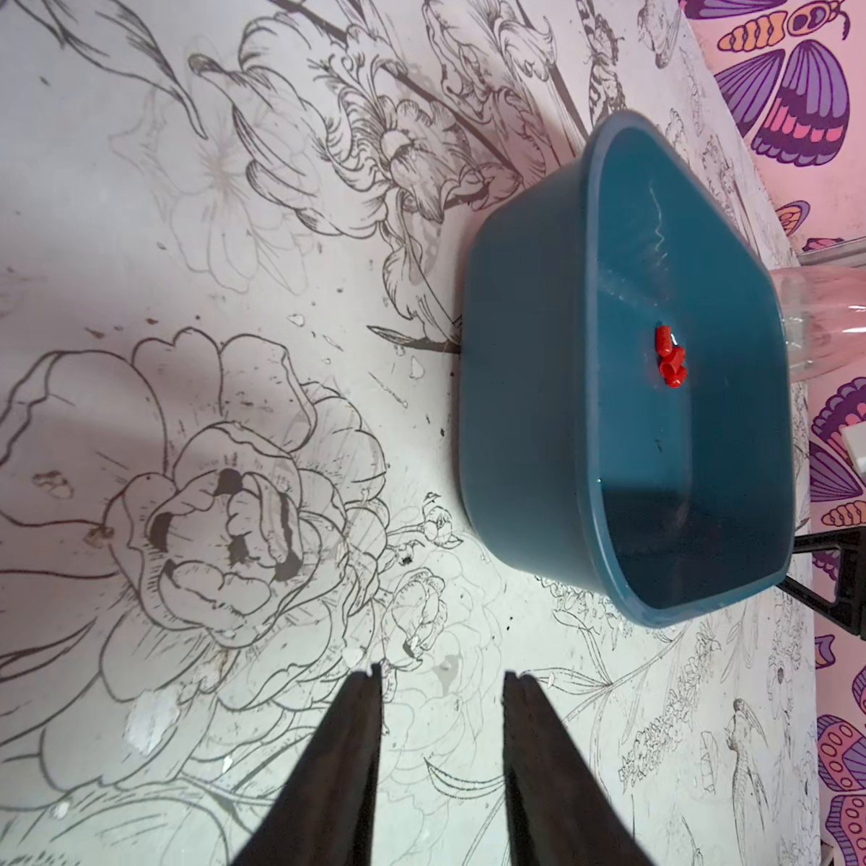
Q: Is the glossy teal storage box at pixel (629, 485) leftwards compared to the claw? Write 1 for yes and 0 for no.
A: 0
Q: How far must the end effector move forward until its tips are level with the glossy teal storage box at pixel (629, 485)? Use mm. No need to be exact.
A: about 162 millimeters
